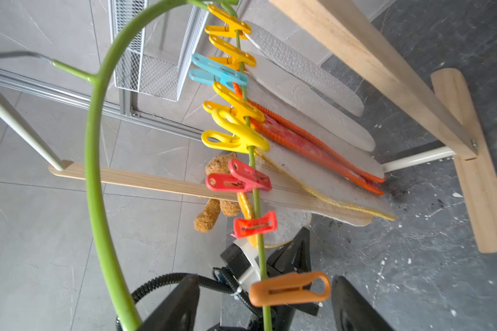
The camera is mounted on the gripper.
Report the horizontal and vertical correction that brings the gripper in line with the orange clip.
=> Right 0.015 m, down 0.043 m
